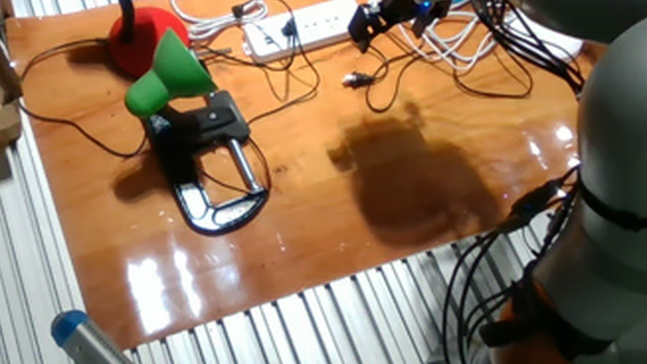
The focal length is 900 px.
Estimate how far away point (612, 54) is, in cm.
73.1
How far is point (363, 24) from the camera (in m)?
1.240
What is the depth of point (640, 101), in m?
0.702
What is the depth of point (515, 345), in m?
0.951
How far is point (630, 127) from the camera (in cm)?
71.1
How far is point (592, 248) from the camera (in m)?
0.861
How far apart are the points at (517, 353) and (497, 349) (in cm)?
2.8
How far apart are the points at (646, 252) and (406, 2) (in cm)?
49.9
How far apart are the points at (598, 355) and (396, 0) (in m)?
0.527
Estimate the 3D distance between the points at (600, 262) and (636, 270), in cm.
3.3
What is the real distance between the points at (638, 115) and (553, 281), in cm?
26.9
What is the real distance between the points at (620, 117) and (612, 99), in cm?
1.6
